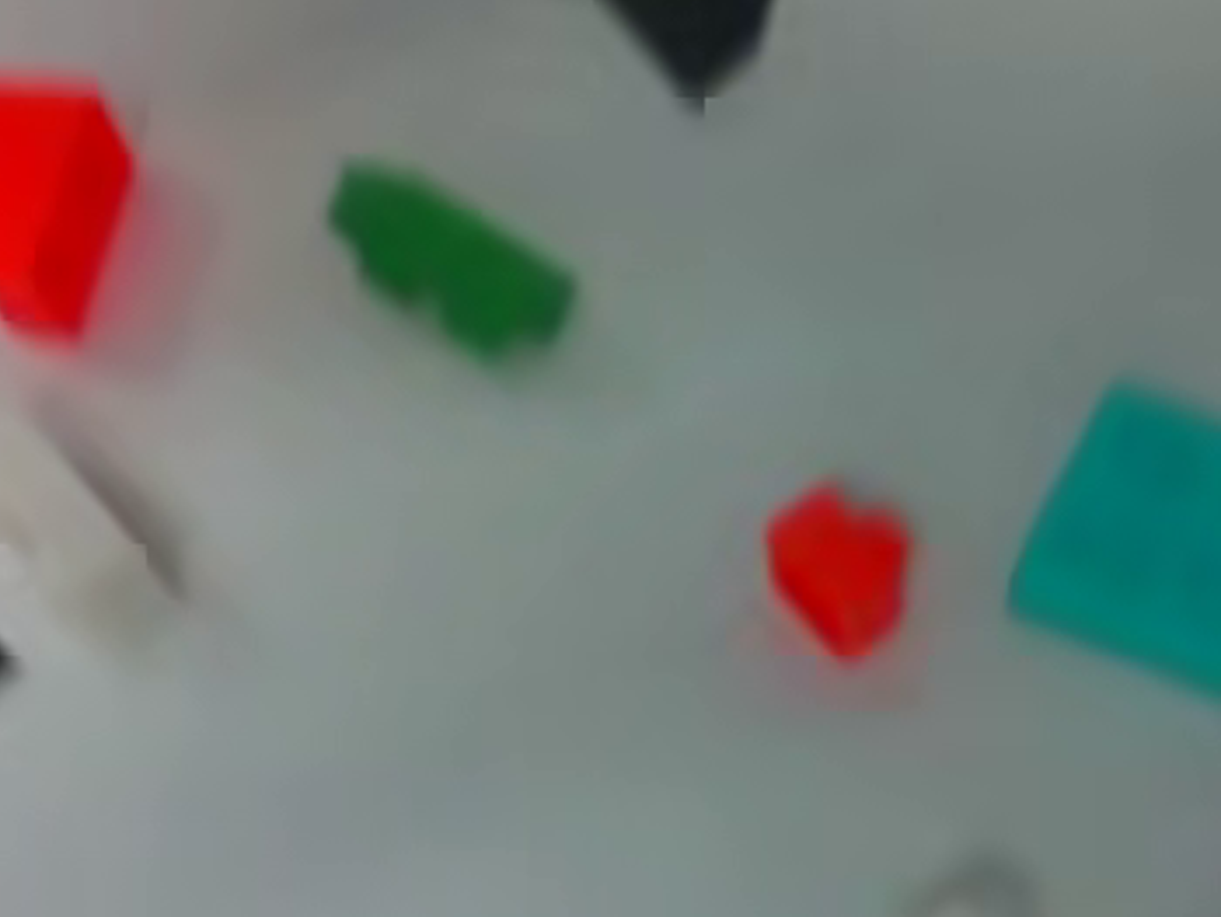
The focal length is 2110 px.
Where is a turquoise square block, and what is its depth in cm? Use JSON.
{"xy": [1180, 517], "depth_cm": 26.7}
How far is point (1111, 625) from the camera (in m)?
0.265
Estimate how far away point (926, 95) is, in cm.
30.3
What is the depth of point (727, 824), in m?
0.267
